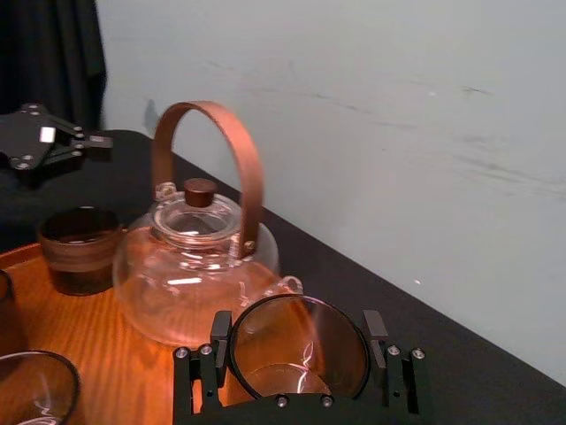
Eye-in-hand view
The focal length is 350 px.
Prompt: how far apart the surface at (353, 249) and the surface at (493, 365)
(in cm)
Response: 19.7

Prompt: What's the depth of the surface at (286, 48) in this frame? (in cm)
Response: 46.0

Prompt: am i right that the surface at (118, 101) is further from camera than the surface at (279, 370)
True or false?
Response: True.

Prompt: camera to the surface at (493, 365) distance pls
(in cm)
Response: 32.4

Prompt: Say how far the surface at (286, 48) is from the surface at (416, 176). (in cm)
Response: 24.3

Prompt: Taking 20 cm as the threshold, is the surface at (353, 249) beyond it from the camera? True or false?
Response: True.

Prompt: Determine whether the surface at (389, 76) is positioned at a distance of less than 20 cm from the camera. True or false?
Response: False.

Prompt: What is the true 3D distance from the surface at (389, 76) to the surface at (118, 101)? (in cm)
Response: 76.3

